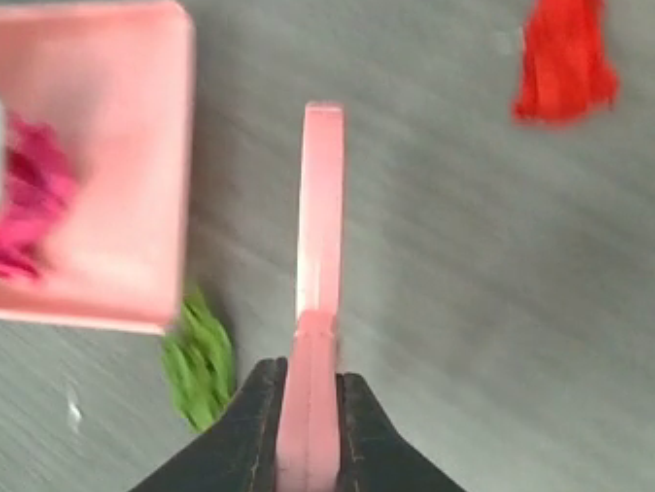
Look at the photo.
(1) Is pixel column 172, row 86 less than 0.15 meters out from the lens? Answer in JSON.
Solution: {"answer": false}
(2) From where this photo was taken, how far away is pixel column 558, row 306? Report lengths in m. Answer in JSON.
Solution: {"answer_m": 0.326}
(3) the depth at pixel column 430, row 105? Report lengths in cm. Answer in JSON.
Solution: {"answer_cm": 35.3}
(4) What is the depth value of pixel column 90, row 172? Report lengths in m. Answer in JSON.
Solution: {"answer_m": 0.362}
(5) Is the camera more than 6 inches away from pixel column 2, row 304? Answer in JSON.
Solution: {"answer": true}
